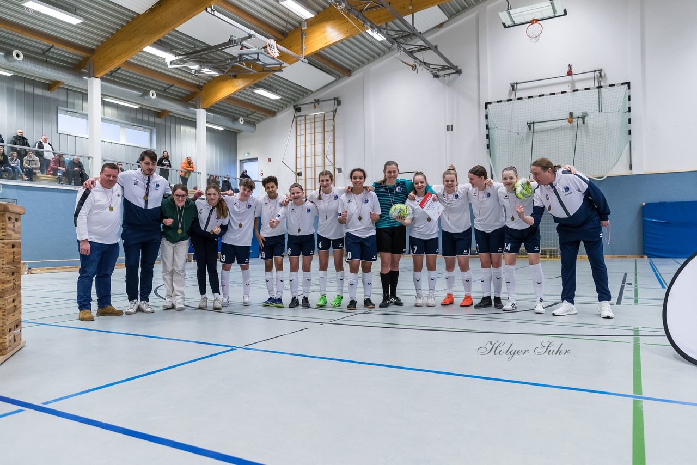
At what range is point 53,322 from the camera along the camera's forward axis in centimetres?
516

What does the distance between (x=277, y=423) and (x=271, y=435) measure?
13 centimetres

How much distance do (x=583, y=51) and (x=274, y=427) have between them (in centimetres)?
1887

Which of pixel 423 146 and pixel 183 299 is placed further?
pixel 423 146

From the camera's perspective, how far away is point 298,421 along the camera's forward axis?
87.0 inches

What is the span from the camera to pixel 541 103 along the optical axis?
57.0ft

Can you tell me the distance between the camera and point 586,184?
499 centimetres

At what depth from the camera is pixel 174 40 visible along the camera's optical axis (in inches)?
663

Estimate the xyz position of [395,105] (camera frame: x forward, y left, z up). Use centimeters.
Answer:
(2081, -216, 583)

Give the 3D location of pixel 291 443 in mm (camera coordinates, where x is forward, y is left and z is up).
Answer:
(1966, 246, -914)

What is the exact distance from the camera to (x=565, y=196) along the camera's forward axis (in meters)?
4.98

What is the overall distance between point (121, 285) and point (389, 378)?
8.87m

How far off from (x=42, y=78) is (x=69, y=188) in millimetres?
5503

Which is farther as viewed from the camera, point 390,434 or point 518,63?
point 518,63

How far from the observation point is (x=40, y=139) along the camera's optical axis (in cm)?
1812

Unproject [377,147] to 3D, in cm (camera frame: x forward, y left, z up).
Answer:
(2125, -134, 396)

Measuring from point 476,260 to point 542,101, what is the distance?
6643 millimetres

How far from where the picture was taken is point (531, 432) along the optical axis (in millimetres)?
2033

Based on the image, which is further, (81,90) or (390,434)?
(81,90)

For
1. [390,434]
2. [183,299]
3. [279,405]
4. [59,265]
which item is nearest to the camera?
[390,434]

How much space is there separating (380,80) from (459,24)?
13.6 feet

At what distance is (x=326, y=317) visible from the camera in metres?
5.22

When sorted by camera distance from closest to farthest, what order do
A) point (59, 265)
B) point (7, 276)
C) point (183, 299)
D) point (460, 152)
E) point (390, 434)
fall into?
1. point (390, 434)
2. point (7, 276)
3. point (183, 299)
4. point (59, 265)
5. point (460, 152)
